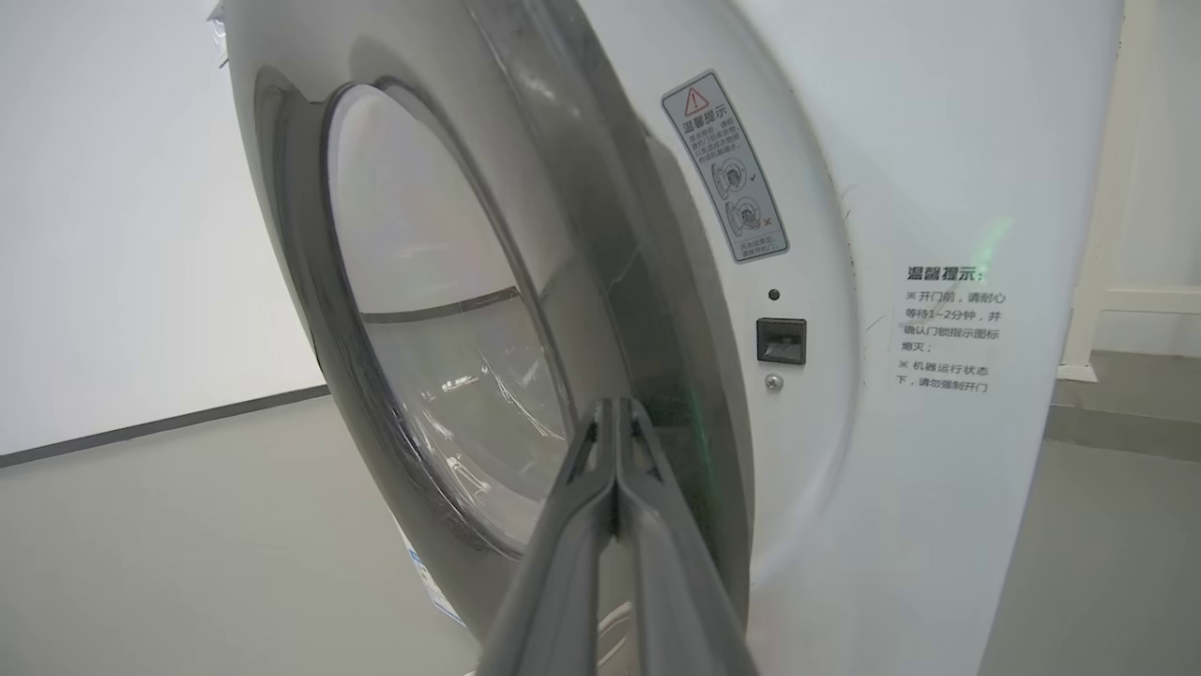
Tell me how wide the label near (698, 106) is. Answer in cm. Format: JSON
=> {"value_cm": 2.4}
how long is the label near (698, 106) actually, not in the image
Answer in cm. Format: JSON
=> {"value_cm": 8.2}
